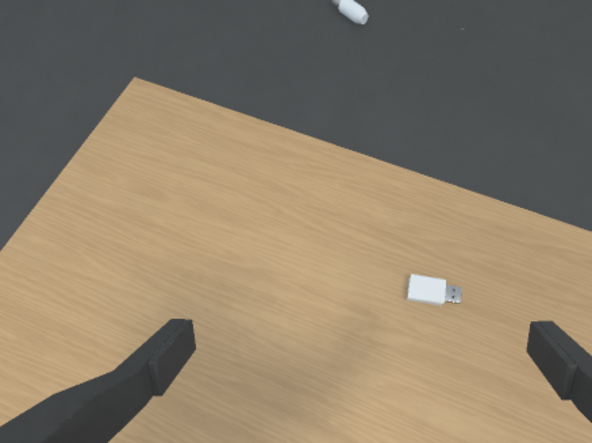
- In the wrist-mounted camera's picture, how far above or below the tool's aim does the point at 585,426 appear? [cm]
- down 12.9 centimetres
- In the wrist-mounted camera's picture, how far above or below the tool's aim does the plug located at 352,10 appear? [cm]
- up 16.6 centimetres
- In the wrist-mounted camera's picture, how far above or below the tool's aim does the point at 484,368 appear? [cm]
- down 10.0 centimetres
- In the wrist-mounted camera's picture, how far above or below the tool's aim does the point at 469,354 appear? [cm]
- down 9.3 centimetres
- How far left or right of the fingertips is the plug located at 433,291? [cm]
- right 5.3 centimetres
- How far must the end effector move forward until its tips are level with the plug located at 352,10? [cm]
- roughly 32.2 centimetres
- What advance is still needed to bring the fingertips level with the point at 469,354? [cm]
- roughly 13.3 centimetres
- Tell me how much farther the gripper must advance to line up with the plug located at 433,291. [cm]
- roughly 15.2 centimetres
